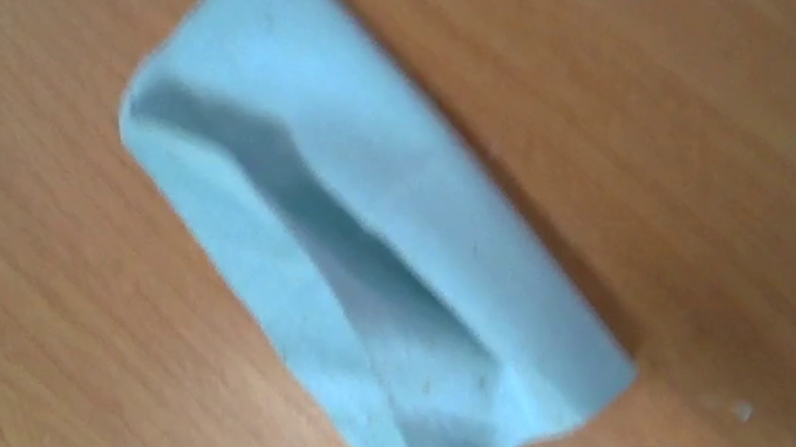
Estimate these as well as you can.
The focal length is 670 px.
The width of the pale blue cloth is 6.7 centimeters.
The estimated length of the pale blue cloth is 13.4 centimeters.
